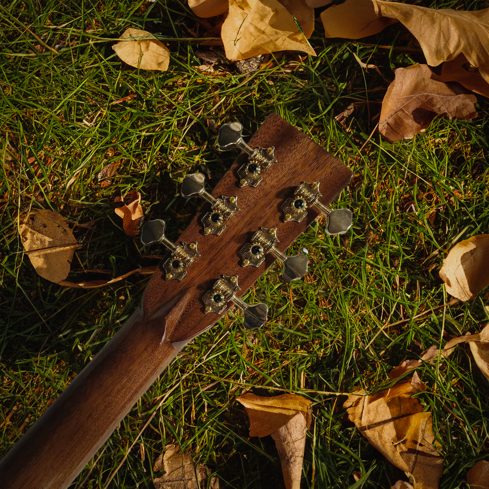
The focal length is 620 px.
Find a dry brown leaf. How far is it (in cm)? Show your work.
Position in the image: (400, 430)
Opposite edges: (374, 395), (437, 487)
Size in pixels = sqrt((437 - 374)^2 + (487 - 395)^2) = 112 px
Actual size ≈ 9.8 cm
Distance = focal length * actual size / size in pixels = 620 * 9.8 / 112 = 54.2 cm
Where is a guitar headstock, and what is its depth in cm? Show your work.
Position in the image: (245, 227)
Opposite edges: (164, 335), (315, 143)
Size in pixels = sqrt((315 - 164)^2 + (335 - 143)^2) = 244 px
Actual size ≈ 17.6 cm
Distance = focal length * actual size / size in pixels = 620 * 17.6 / 244 = 44.7 cm
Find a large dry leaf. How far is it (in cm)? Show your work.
Position in the image: (419, 103)
Opposite edges: (380, 112), (473, 95)
Size in pixels = sqrt((473 - 380)^2 + (112 - 95)^2) = 95 px
Actual size ≈ 8.5 cm
Distance = focal length * actual size / size in pixels = 620 * 8.5 / 95 = 55.5 cm
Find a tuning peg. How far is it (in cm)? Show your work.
Position in the image: (313, 201)
Opposite edges: (287, 198), (351, 225)
Size in pixels = sqrt((351 - 287)^2 + (225 - 198)^2) = 69 px
Actual size ≈ 4.9 cm
Distance = focal length * actual size / size in pixels = 620 * 4.9 / 69 = 44.0 cm
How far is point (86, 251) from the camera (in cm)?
57.3
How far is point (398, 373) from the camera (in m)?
0.564
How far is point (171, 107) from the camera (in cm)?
57.9
